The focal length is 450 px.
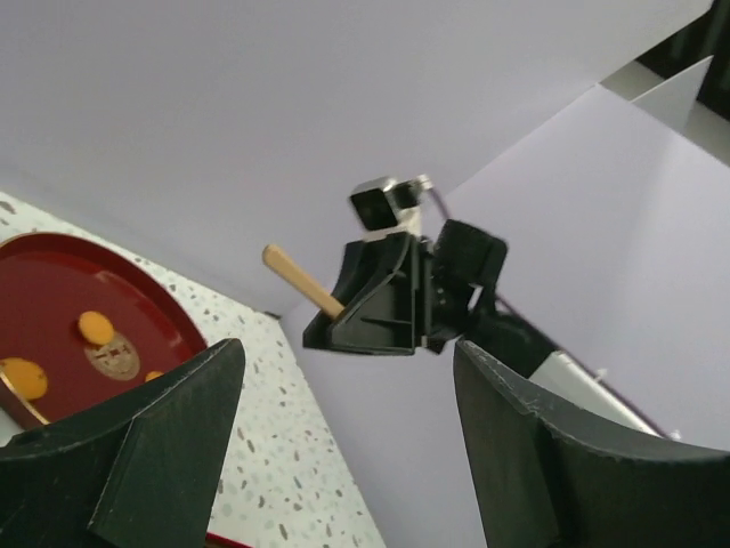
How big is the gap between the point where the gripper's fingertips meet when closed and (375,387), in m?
0.822

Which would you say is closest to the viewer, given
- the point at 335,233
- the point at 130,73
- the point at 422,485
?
the point at 130,73

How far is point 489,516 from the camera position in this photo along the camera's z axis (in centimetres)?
10.6

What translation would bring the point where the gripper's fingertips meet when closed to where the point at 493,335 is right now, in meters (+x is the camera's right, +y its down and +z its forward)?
(0.122, 0.030, 0.270)

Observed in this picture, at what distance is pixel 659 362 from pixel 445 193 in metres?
0.552

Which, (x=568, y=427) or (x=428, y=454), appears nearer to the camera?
(x=568, y=427)

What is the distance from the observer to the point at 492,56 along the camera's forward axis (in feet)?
2.597

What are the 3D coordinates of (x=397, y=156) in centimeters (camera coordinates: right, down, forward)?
(4.9, -23.6, 86.9)

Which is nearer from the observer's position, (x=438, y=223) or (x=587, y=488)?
(x=587, y=488)

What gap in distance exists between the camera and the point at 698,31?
7.067ft

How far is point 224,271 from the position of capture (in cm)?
85.7

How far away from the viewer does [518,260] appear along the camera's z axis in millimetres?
933

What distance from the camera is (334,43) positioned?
2.020 ft

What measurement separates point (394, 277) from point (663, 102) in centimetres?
116.5

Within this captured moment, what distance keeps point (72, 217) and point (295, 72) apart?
14.31 inches

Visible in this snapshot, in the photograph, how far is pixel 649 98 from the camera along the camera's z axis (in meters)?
1.095

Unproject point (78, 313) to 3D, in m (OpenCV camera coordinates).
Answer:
(-0.324, 0.039, 0.485)

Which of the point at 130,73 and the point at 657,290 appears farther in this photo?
the point at 657,290

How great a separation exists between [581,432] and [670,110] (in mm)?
1428

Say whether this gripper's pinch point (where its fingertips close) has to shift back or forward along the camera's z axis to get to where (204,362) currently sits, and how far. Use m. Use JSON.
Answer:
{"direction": "back", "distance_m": 0.032}

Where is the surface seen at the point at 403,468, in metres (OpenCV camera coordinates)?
(0.060, 0.373, 0.866)

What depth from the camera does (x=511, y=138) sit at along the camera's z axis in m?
1.018

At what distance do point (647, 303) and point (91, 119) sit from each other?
0.926m

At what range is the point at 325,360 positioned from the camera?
100.5 cm

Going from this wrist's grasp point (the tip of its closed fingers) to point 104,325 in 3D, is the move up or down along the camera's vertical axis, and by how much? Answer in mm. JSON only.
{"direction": "down", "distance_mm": 30}

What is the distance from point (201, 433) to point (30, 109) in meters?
0.552

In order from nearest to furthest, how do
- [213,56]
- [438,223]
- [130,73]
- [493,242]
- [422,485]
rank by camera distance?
1. [493,242]
2. [130,73]
3. [213,56]
4. [422,485]
5. [438,223]
